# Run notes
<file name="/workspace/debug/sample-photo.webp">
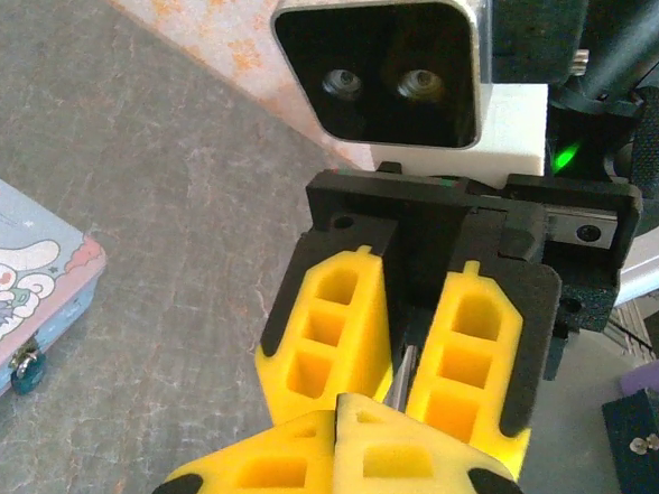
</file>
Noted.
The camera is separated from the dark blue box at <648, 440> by 61 cm.
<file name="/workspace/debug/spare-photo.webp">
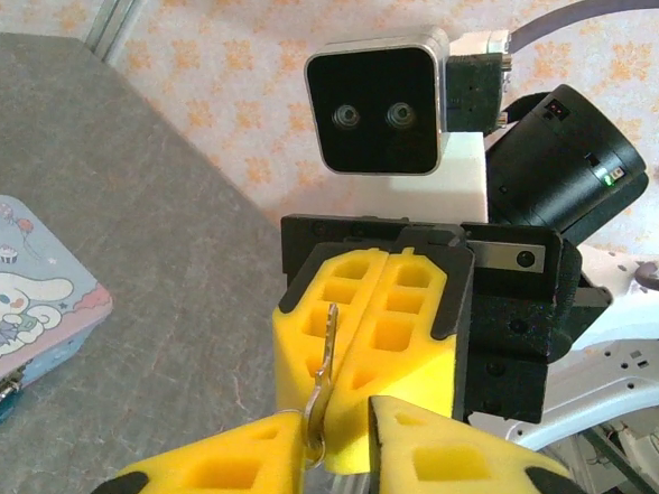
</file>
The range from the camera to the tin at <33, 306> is 31 cm.
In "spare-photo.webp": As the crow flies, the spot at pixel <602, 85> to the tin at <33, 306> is 70 cm.
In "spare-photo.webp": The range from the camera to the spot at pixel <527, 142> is 21 cm.
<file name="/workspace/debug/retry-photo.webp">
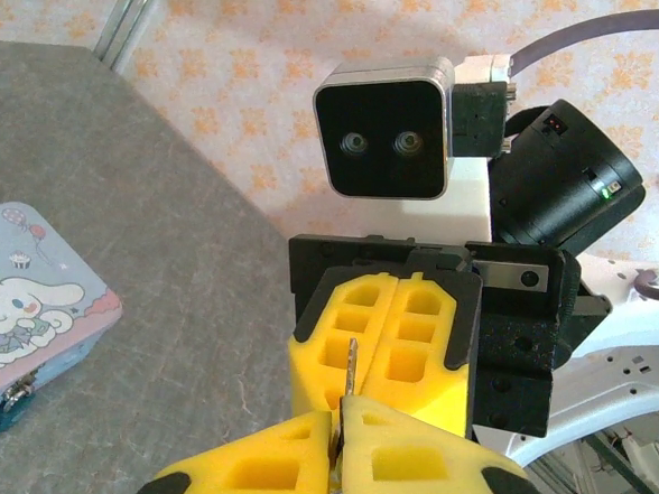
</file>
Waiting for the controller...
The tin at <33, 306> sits 31 cm from the camera.
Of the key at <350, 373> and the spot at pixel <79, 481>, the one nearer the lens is the key at <350, 373>.
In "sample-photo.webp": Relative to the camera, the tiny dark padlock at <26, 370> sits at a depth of 31 cm.
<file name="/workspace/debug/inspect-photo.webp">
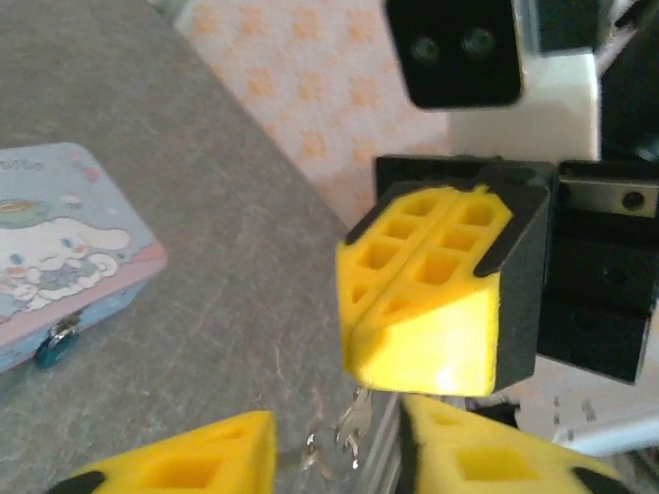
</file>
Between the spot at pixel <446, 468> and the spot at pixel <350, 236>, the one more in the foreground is the spot at pixel <446, 468>.
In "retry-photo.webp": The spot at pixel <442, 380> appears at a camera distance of 11 cm.
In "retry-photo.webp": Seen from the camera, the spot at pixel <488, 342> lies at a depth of 16 cm.
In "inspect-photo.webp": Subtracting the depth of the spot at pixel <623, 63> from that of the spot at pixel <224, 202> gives 39 cm.
